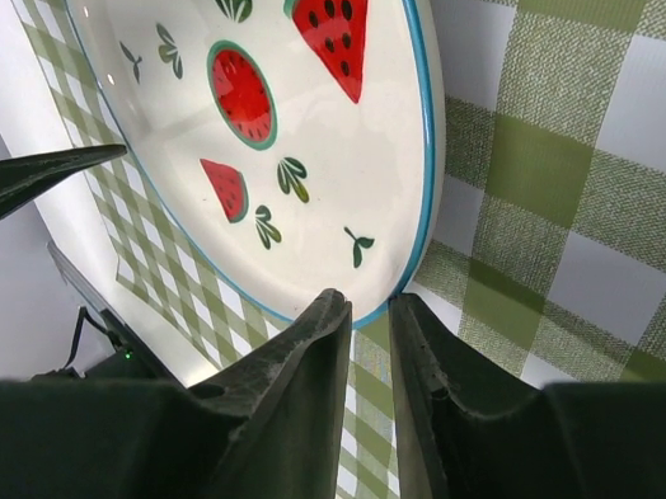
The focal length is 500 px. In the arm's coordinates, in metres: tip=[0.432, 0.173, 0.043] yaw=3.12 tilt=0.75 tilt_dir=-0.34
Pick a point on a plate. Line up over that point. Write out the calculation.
Plate: at (267, 65)
Spot straight below the gripper: (400, 274)
Offset right in the image ≈ -0.063 m
Offset up in the image ≈ 0.051 m
Image right, in the arm's axes = (cos(yaw), sin(yaw)) = (cos(3.12), sin(3.12)) = (-1.000, 0.022)
Image up, in the arm's axes = (-sin(yaw), cos(yaw)) = (-0.022, -1.000)
Move = offset right · image right + offset up · image up = -0.063 · (-1.000, 0.022) + 0.051 · (-0.022, -1.000) = (0.062, -0.052) m
Target = tip + move = (0.432, 0.173) + (0.062, -0.052) = (0.494, 0.121) m
Length of the move = √(0.062² + (-0.052)²) = 0.081 m
Already lined up (within 0.02 m)? 0.081 ≥ 0.02, so no
